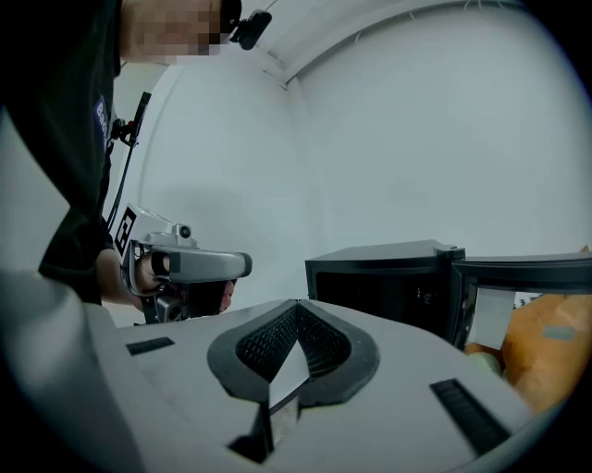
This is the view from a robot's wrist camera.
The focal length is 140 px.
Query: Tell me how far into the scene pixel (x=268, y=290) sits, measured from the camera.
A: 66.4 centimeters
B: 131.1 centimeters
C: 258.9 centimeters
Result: A
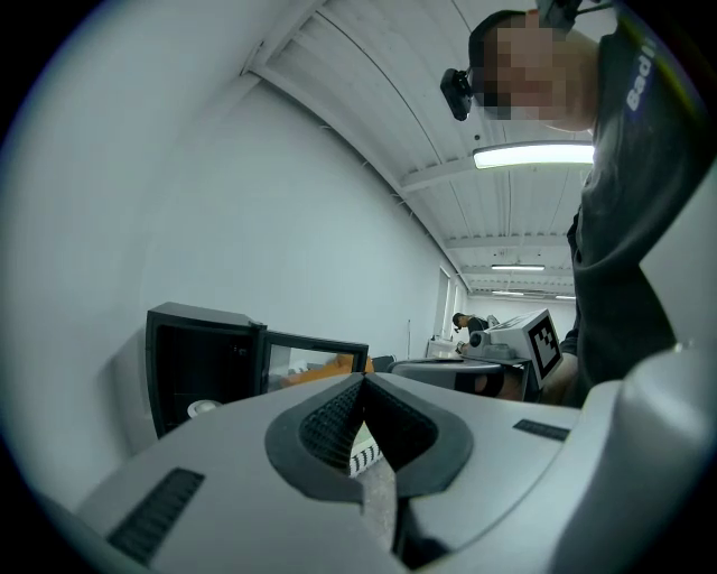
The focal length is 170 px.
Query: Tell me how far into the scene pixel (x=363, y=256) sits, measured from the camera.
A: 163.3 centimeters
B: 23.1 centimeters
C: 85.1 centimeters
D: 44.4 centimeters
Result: A
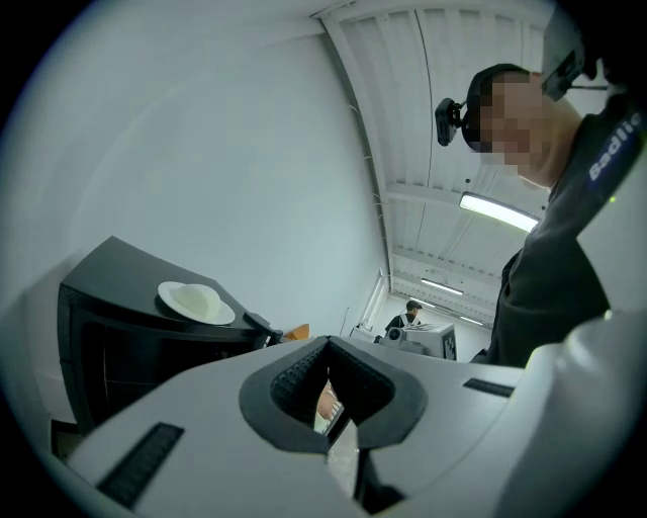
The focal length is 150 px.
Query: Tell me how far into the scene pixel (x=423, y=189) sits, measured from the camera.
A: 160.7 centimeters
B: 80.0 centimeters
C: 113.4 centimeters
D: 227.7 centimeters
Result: A
